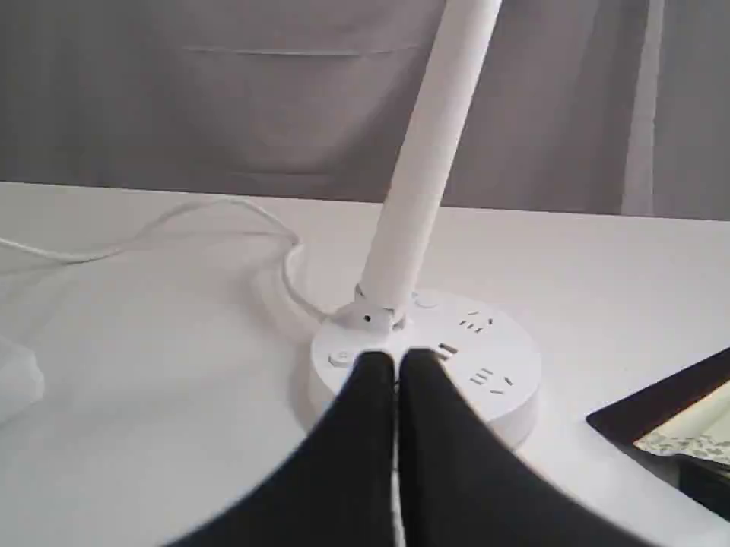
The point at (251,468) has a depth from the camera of 38 centimeters.
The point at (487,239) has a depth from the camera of 63 centimeters.
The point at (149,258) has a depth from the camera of 58 centimeters.
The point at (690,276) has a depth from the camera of 58 centimeters.
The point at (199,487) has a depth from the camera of 37 centimeters.
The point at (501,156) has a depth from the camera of 139 centimeters.
